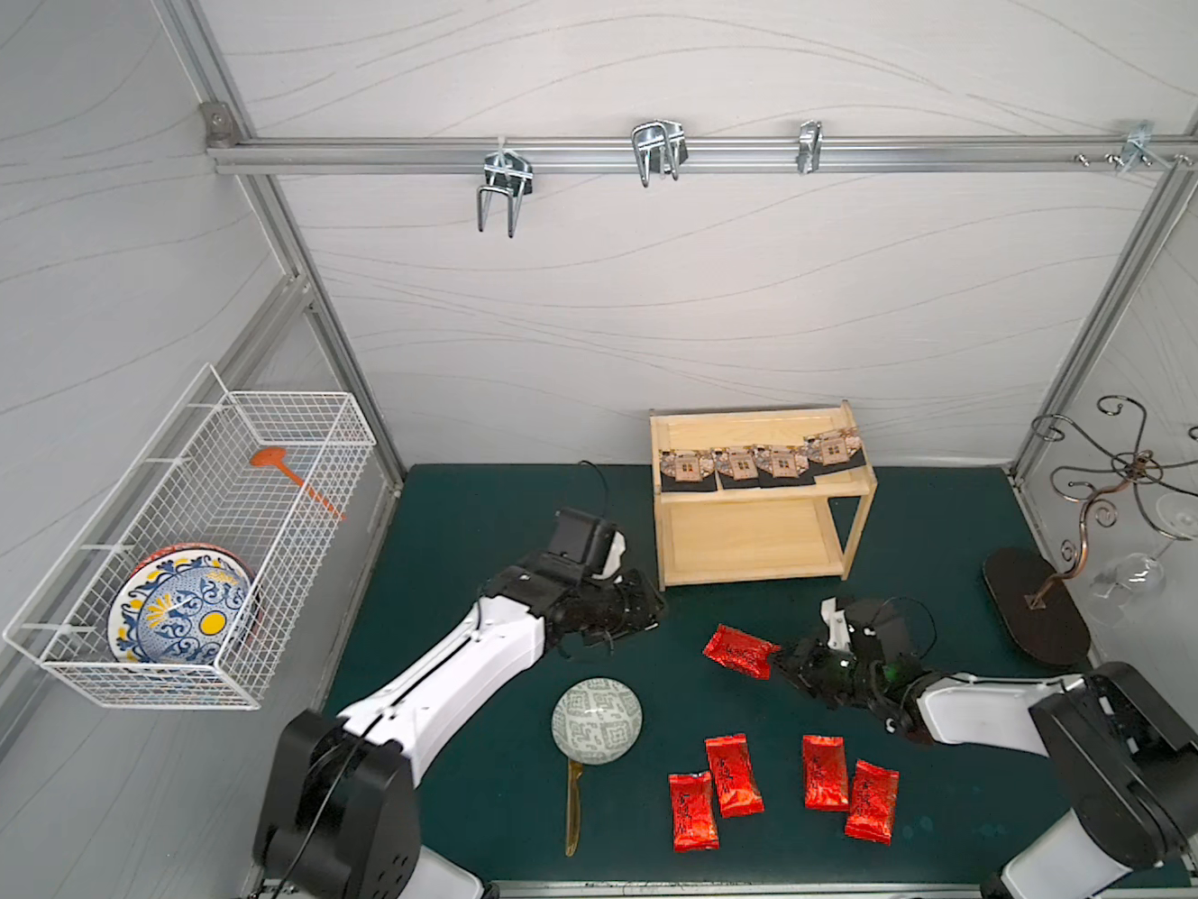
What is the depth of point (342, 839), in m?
0.429
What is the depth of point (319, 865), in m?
0.435
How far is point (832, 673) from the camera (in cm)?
81.6
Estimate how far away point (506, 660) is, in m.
0.554
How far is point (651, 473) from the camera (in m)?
0.926
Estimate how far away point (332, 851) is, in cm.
43.7
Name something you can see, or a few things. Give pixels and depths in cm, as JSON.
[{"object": "wooden two-tier shelf", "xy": [804, 533], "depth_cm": 112.4}, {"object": "copper glass holder stand", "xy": [1039, 602], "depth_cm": 102.5}]
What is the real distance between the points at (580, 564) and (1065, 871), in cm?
52.1
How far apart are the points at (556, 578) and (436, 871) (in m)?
0.278
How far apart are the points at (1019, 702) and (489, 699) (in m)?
0.447
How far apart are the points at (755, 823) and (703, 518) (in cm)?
50.7
